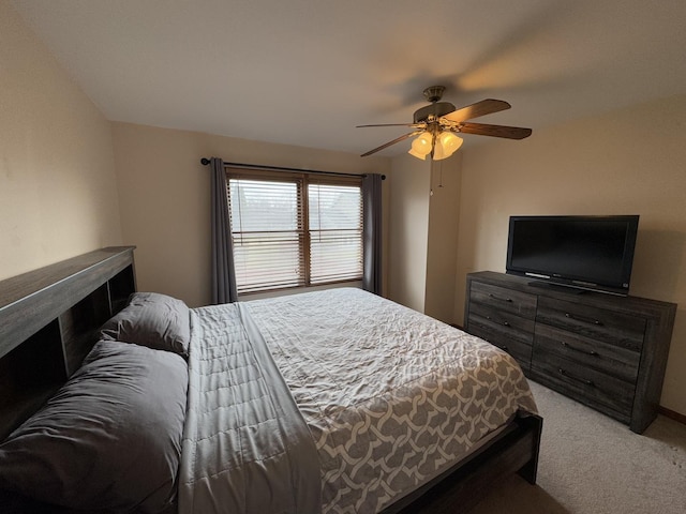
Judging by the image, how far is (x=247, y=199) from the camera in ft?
10.3

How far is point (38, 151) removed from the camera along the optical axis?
1338mm

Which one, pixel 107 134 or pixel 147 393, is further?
pixel 107 134

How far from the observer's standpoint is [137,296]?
1.90 m

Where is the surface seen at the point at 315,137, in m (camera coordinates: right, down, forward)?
(-0.30, -1.31, 2.99)

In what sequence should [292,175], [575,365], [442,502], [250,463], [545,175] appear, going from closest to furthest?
[250,463], [442,502], [575,365], [545,175], [292,175]

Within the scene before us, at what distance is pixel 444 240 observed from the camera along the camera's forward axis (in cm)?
355

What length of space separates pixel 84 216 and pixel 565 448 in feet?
11.8

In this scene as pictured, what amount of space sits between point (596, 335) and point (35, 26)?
3.82 meters

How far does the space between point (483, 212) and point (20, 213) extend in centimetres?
380

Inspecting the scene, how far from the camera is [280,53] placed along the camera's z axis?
1.50m

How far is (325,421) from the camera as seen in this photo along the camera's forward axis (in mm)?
1079

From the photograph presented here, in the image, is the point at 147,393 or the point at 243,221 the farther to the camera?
the point at 243,221

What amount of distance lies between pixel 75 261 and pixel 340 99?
1.96 meters

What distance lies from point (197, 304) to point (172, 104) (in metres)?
1.94

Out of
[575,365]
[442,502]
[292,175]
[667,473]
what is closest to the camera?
[442,502]

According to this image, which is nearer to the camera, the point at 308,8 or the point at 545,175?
the point at 308,8

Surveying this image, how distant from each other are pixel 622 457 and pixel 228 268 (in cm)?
347

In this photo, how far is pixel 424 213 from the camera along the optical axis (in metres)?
3.40

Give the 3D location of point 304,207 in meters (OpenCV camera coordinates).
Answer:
(-0.48, -0.63, 3.43)

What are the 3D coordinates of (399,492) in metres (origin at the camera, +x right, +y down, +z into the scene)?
(0.23, 0.95, 1.10)

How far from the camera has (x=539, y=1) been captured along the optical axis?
3.73 ft

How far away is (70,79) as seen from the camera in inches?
68.1
